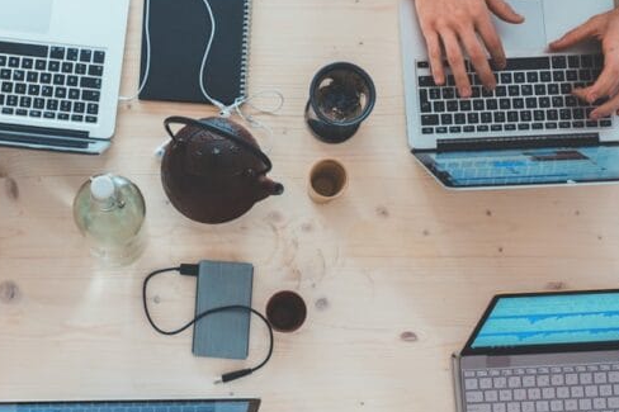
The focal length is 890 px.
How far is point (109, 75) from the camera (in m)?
1.219
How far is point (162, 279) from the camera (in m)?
1.217
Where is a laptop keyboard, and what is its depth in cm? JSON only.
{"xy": [570, 401], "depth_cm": 118.1}
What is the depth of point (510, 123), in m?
1.210
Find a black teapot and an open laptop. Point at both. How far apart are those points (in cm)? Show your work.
Black teapot: pixel (215, 170), depth: about 106.4 cm
Open laptop: pixel (520, 108), depth: about 121.5 cm
Difference across the image: about 43.2 cm
Depth difference = 121.5 - 106.4 = 15.1 cm
Total distance = sqrt(difference across the image^2 + depth difference^2) = sqrt(43.2^2 + 15.1^2) = 45.8 cm
